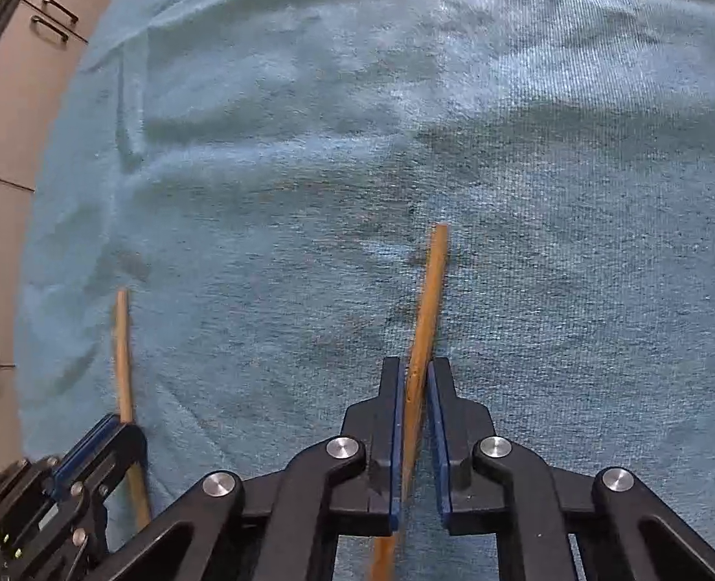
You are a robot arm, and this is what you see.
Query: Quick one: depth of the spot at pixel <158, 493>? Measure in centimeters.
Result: 16.4 centimeters
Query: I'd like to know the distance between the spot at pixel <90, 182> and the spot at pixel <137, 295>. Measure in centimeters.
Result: 9.2 centimeters
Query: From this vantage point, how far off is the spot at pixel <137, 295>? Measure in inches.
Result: 6.8 inches
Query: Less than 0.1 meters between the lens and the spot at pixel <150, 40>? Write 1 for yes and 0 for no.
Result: 0
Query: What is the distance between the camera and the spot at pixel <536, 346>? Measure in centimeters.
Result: 11.5 centimeters
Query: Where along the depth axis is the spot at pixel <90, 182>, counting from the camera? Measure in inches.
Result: 7.8 inches
